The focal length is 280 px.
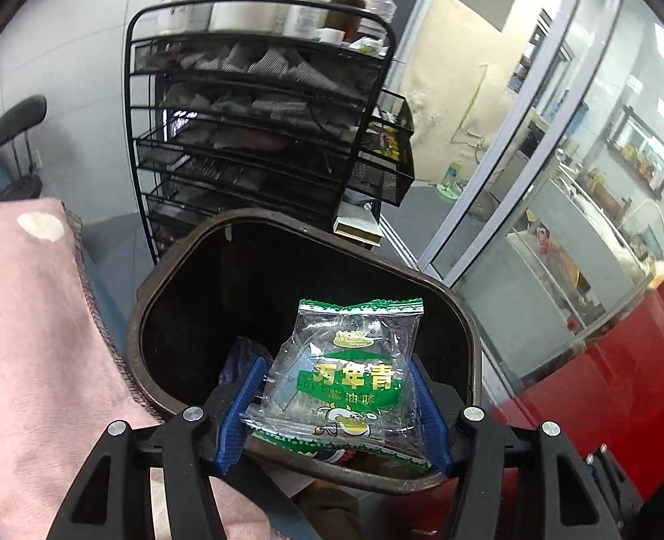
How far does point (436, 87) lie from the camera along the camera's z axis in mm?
1216

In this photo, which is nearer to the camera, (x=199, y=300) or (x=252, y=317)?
(x=199, y=300)

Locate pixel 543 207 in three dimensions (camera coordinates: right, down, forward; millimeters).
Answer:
(691, -217, 711)

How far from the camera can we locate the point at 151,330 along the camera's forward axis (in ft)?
0.620

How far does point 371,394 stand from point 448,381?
0.202 meters

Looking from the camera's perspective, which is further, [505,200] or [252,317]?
[505,200]

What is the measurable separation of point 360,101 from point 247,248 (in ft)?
0.870

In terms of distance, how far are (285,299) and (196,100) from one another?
1.286ft

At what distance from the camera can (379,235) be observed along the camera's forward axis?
50.3 cm

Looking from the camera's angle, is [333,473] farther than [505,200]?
No

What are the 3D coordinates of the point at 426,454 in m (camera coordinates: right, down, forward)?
(0.031, 0.060, 0.074)

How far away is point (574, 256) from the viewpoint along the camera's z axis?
2.118 ft

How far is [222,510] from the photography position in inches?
3.58

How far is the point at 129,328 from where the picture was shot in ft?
0.548

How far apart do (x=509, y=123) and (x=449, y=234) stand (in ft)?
1.692

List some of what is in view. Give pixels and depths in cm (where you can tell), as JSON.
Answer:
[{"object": "dark brown trash bin", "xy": [175, 274], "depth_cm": 21.4}, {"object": "black wire rack", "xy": [252, 119]}, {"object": "pink blanket", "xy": [28, 347]}, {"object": "glass door", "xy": [540, 210]}]

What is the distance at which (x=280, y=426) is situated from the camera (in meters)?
0.081

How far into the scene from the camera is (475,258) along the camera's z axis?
0.958 meters
